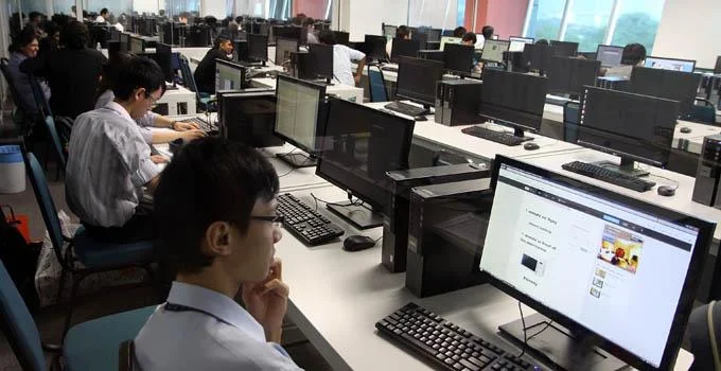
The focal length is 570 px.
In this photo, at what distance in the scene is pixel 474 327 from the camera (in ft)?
4.82

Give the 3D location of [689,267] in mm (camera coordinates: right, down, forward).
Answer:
(603, 151, 1037)

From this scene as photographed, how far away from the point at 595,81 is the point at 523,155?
8.44ft

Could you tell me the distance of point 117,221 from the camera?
2350 mm

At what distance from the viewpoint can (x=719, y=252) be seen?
2.02 metres

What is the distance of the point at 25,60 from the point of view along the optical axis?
16.1ft

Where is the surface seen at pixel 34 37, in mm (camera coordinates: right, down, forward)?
(-3192, -1448, 5543)

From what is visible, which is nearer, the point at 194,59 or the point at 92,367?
the point at 92,367

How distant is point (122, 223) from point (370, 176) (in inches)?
42.7

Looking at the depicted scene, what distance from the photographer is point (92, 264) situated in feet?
7.62

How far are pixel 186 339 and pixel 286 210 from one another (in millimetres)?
1291

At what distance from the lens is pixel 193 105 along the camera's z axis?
4.86m

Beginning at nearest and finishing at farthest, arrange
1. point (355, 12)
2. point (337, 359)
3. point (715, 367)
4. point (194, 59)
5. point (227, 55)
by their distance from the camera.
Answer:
point (715, 367) < point (337, 359) < point (227, 55) < point (194, 59) < point (355, 12)

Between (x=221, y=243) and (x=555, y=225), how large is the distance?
75 cm

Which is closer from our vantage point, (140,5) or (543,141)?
(543,141)

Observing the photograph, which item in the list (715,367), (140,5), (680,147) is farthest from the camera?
(140,5)

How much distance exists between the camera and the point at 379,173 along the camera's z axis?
6.72ft

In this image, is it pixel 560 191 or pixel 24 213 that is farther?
pixel 24 213

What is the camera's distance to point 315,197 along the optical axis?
2408mm

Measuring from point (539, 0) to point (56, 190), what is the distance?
10.7 metres

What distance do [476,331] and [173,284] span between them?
0.80m

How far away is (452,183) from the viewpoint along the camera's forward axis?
5.53 ft

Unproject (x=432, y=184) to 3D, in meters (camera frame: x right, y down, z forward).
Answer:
(0.21, 0.00, 1.68)
